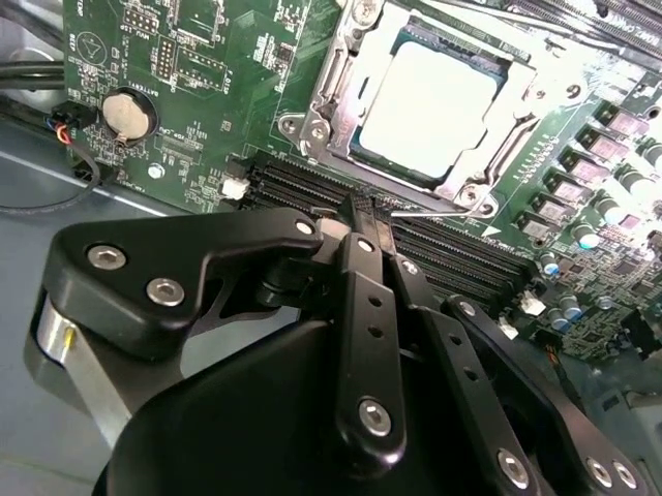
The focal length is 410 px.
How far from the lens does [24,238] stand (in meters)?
0.161

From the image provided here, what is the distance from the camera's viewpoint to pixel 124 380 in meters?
0.066

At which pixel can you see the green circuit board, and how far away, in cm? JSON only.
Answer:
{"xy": [208, 62], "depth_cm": 16.1}

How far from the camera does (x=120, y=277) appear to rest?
0.230 feet

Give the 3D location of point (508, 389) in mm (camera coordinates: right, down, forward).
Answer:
(43, 35, 98)

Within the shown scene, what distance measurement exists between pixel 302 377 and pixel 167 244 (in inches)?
1.49

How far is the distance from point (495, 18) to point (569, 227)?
97 mm

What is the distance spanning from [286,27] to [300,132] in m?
0.039

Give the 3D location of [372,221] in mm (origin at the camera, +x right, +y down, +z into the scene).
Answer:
(15, -8, 144)

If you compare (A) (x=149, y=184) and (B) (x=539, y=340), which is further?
(B) (x=539, y=340)

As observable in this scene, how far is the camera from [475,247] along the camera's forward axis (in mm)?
194

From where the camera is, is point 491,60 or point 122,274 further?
point 491,60

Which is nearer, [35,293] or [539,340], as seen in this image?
[35,293]

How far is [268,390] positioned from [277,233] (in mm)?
45

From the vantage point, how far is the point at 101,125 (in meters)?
0.183

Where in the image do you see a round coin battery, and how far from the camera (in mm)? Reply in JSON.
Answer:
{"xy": [129, 115], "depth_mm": 172}

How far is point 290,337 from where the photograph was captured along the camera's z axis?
0.082 meters

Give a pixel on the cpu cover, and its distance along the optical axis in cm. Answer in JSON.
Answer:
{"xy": [409, 174], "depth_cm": 17.3}

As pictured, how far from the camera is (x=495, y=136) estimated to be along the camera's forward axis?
0.158 metres

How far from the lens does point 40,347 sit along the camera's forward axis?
7.7 centimetres
